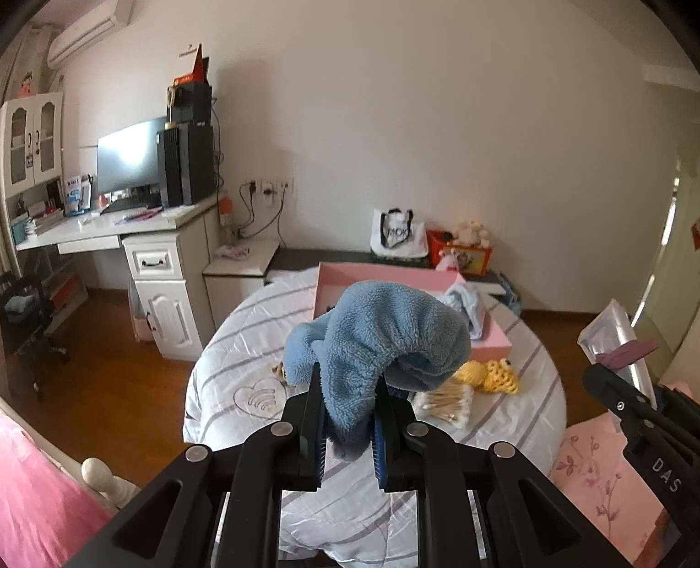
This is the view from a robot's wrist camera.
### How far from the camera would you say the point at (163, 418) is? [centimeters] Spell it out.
One hundred twenty-eight centimetres.

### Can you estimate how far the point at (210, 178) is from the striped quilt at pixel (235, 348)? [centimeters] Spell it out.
One hundred sixty-six centimetres.

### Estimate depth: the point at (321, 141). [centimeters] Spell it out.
One hundred eighty-one centimetres.

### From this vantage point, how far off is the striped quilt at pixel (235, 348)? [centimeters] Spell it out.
Forty-eight centimetres.

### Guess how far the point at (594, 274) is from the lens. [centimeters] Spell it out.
Two hundred thirty-eight centimetres.

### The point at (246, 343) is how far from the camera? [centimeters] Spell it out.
Forty-nine centimetres.

